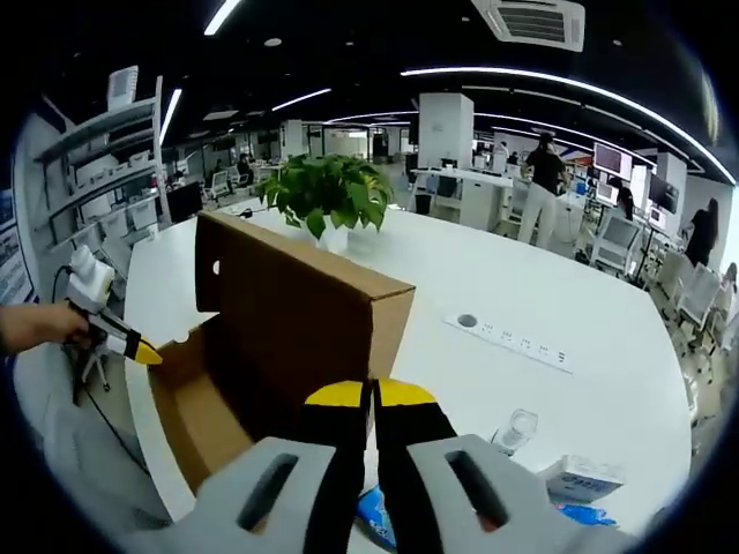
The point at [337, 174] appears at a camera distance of two feet.
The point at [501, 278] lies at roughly two feet from the camera.
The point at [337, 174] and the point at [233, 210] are three feet apart.
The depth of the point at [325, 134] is nineteen feet.
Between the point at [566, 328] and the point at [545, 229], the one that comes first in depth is the point at [566, 328].
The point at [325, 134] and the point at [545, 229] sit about nineteen feet from each other.
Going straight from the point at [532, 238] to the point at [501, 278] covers eight feet.
